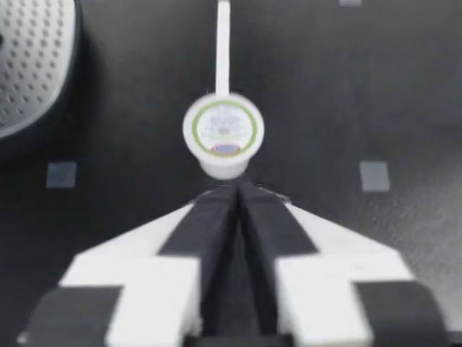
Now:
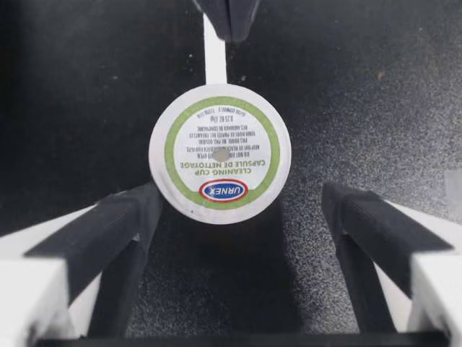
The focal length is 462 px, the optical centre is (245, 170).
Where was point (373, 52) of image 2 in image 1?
[321, 74]
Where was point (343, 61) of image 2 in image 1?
[302, 78]
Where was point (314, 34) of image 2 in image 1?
[285, 62]
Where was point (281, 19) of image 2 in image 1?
[265, 53]
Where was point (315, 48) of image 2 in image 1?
[285, 70]
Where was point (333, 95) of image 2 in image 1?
[296, 97]
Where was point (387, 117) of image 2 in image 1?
[328, 111]
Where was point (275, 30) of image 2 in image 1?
[261, 59]
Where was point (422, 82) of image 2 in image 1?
[351, 92]
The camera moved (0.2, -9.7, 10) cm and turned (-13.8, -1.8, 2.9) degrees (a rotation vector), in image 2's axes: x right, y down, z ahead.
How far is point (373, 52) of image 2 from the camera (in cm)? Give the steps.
Same point in image 1: (321, 74)
Lens distortion: small
Without the rotation = (321, 74) rotated by (13.8, 1.8, -2.9) degrees = (335, -56)
Parallax in y = -56 - 52 = -108 px
Pixels from centre = -56 - 170 = -226 px
Depth = (focal length * move down - pixels from centre * move ahead) / parallax = (462 * (-9.7) - (-226) * 10) / (-108) = (-4481.4 - (-2260)) / (-108) = -2221.4 / (-108) = 20.6 cm
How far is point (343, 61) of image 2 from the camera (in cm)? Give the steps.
Same point in image 1: (302, 78)
Lens distortion: small
Without the rotation = (302, 78) rotated by (13.8, 1.8, -2.9) degrees = (314, -50)
Parallax in y = -50 - 61 = -111 px
Pixels from centre = -50 - 170 = -220 px
Depth = (focal length * move down - pixels from centre * move ahead) / parallax = (462 * (-9.7) - (-220) * 10) / (-111) = (-4481.4 - (-2200)) / (-111) = -2281.4 / (-111) = 20.6 cm
